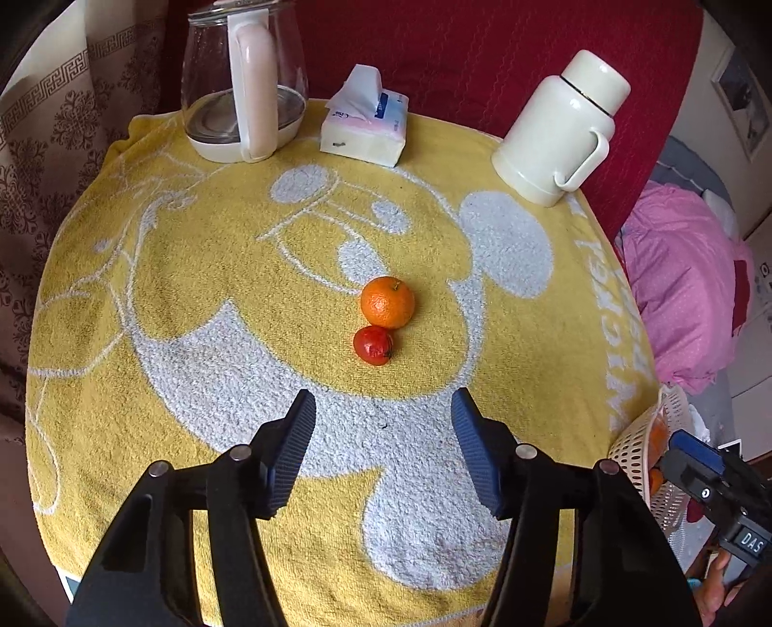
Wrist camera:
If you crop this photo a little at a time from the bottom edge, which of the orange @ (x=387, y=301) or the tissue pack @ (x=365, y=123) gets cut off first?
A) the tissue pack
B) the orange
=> B) the orange
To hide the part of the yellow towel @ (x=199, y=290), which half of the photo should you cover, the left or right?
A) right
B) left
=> B) left
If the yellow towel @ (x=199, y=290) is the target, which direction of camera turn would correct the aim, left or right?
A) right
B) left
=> B) left
